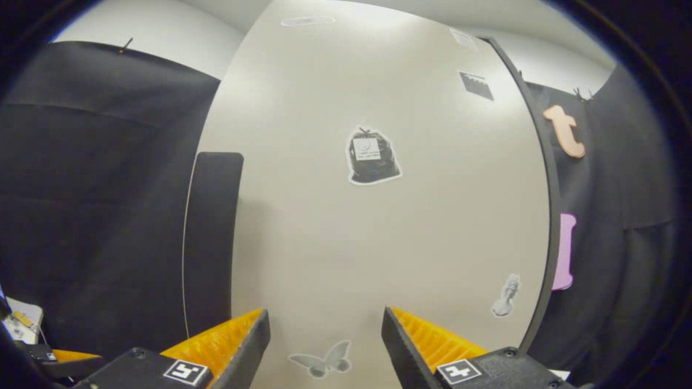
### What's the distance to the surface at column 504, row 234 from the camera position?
204 millimetres.

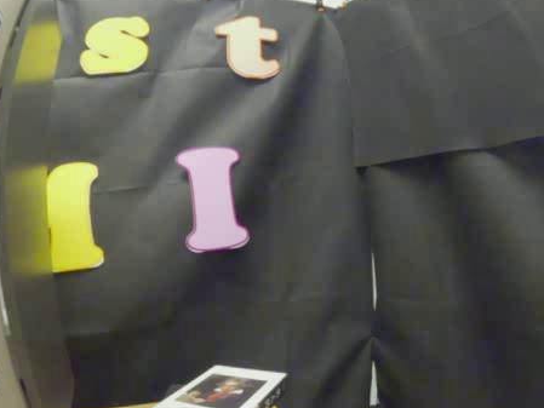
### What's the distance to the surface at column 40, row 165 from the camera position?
647 millimetres.

